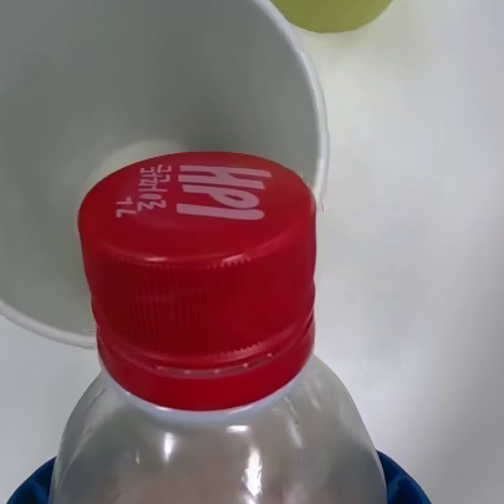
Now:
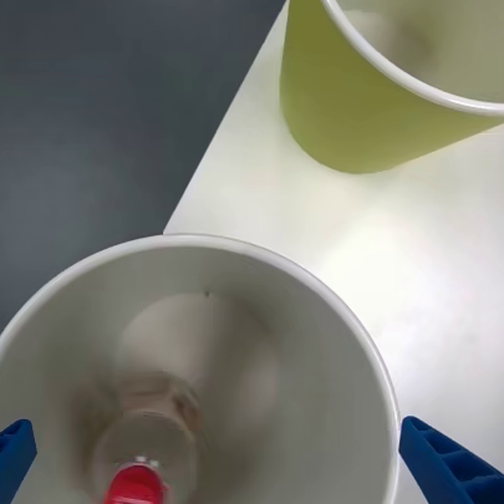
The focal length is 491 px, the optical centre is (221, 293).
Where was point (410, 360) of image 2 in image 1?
[370, 214]
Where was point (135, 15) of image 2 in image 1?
out of view
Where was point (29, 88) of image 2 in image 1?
out of view
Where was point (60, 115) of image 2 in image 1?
out of view
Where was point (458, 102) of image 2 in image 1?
out of view
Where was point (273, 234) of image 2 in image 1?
hidden
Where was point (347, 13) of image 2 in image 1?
out of view
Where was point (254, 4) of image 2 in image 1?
out of view
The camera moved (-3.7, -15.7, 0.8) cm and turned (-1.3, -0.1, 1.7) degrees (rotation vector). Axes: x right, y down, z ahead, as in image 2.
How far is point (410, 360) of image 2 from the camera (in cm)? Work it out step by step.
Same point in image 1: (370, 214)
Lens distortion: small
With the camera's turn undone = (370, 214) rotated by (1.3, 0.1, -1.7) degrees = (369, 198)
Shift in y = 198 - 360 = -162 px
Pixels from centre = 198 - 293 = -95 px
Depth = (focal length * move down - pixels from centre * move ahead) / shift = (491 * (-15.7) - (-95) * 0.8) / (-162) = (-7708.7 - (-76)) / (-162) = -7632.7 / (-162) = 47.1 cm
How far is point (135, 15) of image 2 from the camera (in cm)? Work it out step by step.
Same point in image 1: out of view, so can't triangulate
Depth by eye ~ 46.9 cm
